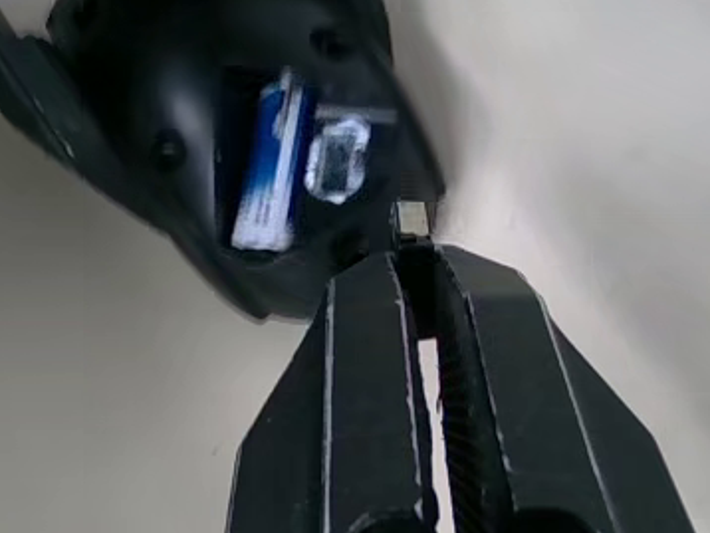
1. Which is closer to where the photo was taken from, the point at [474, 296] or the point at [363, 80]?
The point at [474, 296]
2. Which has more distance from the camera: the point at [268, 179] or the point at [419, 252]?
The point at [268, 179]
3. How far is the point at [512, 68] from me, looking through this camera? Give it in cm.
19 centimetres
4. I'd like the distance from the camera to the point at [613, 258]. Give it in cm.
17 centimetres
